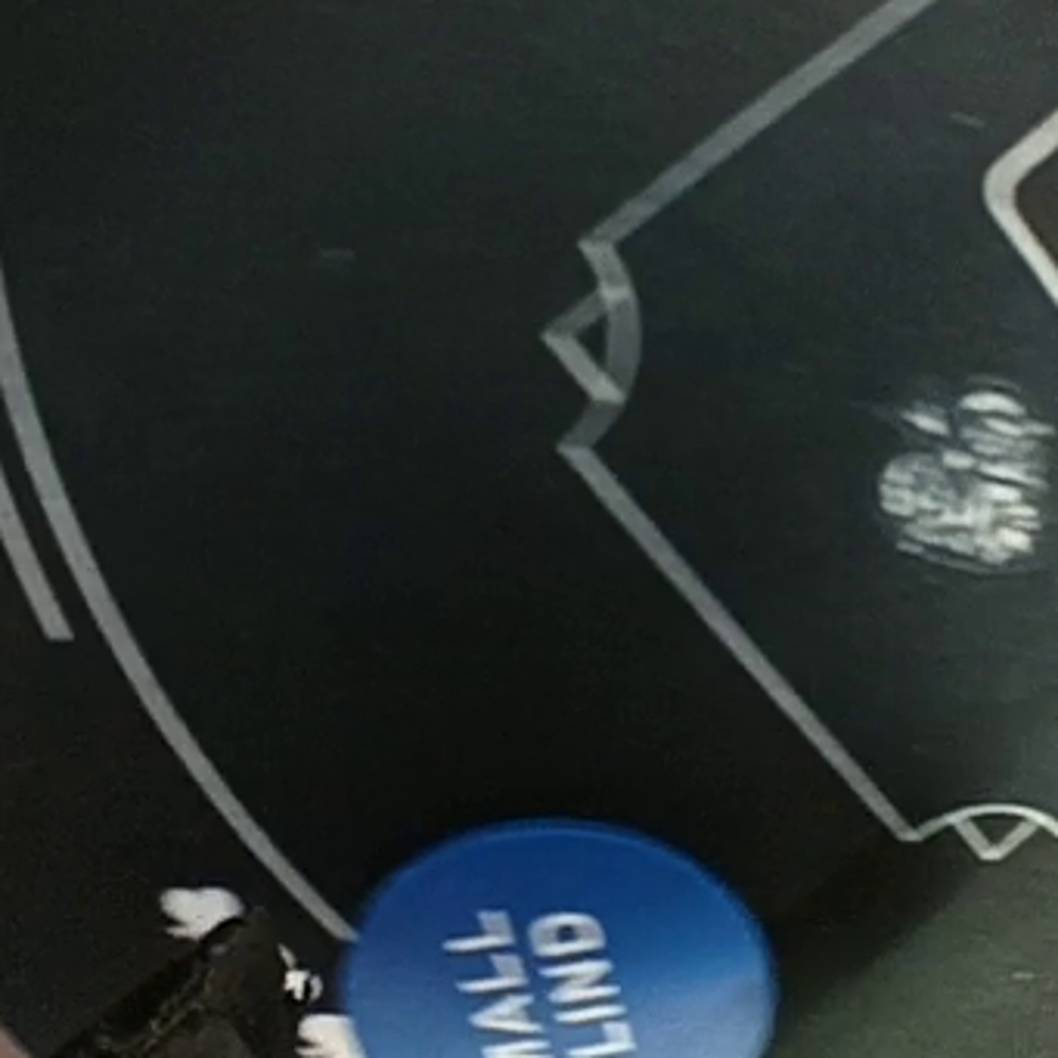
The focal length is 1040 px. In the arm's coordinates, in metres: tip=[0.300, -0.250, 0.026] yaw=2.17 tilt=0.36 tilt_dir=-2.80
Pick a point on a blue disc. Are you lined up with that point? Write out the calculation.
Blue disc: pixel (560, 994)
Going straight down, the gripper lands at: (672, 933)
Gap right in the picture ≈ -0.013 m
Gap up in the picture ≈ -0.008 m
Picture right, in the arm's axes = (cos(yaw), sin(yaw)) = (cos(2.17), sin(2.17)) = (-0.564, 0.826)
Picture up, in the arm's axes = (-sin(yaw), cos(yaw)) = (-0.826, -0.564)
Move = gap right * picture right + gap up * picture up = -0.013 * (-0.564, 0.826) + (-0.008) * (-0.826, -0.564) = (0.014, -0.006) m
New position = tip + move = (0.300, -0.250) + (0.014, -0.006) = (0.314, -0.256) m
Distance to move = sqrt(0.014^2 + (-0.006)^2) = 0.015 m
Lined up (within 0.02 m)? 0.015 < 0.02, so yes
